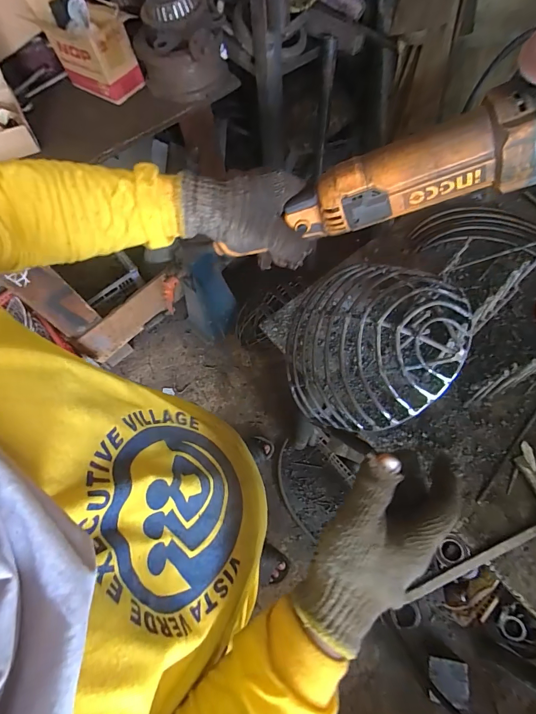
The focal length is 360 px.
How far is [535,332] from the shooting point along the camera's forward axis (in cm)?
48.9

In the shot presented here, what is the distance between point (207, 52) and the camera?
2.728ft

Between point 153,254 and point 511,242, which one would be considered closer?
point 511,242

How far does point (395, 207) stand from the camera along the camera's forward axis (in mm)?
335

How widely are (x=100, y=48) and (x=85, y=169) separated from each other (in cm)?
76.1

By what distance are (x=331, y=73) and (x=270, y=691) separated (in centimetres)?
122.3

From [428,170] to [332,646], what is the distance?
0.375 m

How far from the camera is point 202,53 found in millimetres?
834

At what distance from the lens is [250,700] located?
0.245 m

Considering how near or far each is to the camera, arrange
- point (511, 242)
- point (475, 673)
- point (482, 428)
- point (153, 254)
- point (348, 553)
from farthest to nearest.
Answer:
point (153, 254) → point (475, 673) → point (511, 242) → point (482, 428) → point (348, 553)

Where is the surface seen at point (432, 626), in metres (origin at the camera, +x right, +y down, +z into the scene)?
(0.485, 0.796, 1.054)

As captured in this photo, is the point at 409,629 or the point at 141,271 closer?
the point at 409,629

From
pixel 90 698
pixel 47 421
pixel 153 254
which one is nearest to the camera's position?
pixel 90 698

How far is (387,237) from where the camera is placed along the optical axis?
556 mm

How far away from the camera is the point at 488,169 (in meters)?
0.301

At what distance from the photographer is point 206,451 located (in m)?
0.327

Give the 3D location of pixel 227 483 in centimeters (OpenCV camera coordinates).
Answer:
(-3.7, 11.7, 32.9)

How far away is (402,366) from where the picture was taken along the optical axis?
0.362 m

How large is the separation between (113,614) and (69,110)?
132.9 centimetres

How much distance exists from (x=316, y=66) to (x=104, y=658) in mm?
1387

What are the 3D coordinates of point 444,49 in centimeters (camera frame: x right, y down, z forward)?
(40.0, -69.7, 80.9)

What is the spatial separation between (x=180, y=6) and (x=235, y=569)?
1120 mm
